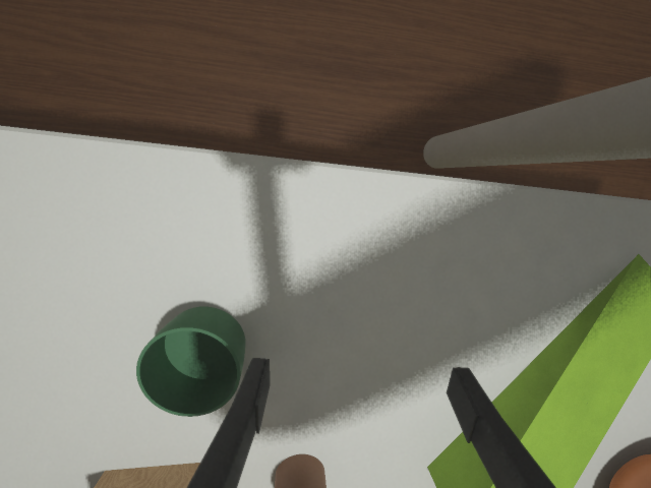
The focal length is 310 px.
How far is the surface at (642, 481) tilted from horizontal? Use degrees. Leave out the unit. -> 72
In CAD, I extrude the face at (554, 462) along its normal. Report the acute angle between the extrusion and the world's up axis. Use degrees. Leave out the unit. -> 12
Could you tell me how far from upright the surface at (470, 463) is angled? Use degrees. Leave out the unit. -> 0
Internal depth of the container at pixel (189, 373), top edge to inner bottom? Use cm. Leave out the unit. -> 2.5
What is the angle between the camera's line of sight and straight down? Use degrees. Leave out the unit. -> 14
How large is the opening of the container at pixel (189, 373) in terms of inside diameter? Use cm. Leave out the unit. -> 4.6
